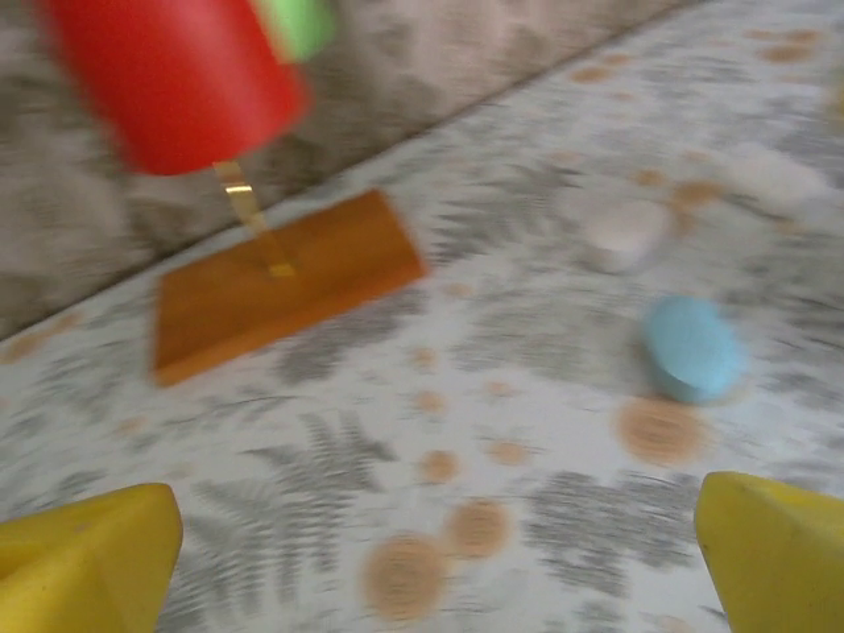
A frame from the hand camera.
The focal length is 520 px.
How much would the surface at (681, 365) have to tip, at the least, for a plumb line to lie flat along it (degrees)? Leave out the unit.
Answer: 78
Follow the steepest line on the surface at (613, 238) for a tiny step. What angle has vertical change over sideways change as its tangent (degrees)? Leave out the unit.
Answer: 3
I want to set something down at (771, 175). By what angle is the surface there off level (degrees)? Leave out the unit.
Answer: 5
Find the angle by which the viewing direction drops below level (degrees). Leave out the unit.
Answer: 44
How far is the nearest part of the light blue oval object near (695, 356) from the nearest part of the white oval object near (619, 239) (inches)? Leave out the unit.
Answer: 2.1
